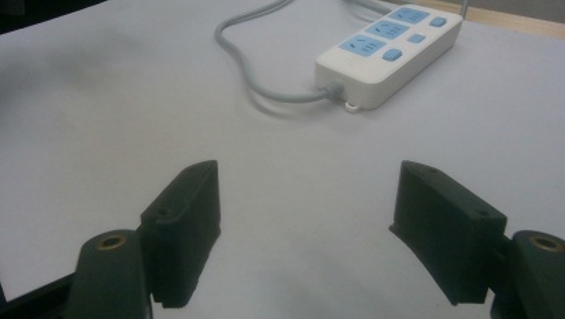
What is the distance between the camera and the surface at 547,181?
200 millimeters.

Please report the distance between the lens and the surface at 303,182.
218 millimeters.

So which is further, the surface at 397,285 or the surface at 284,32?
The surface at 284,32.

